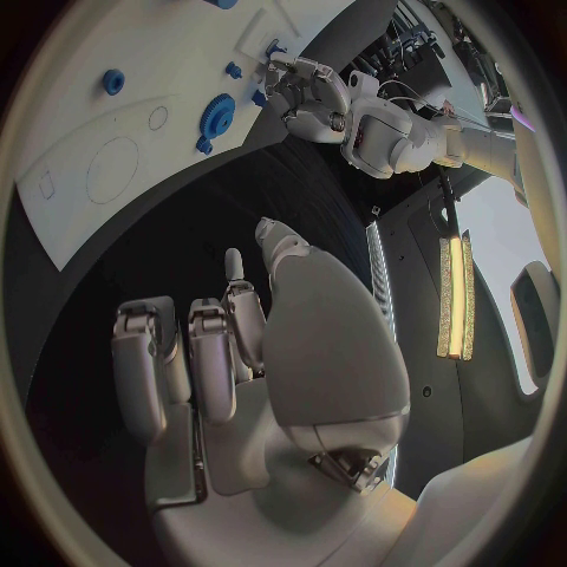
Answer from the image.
Input: The surface at (398, 208) — depth, in metres?
Output: 1.93 metres
Input: Locate a disc with one point.
Output: (216, 116)
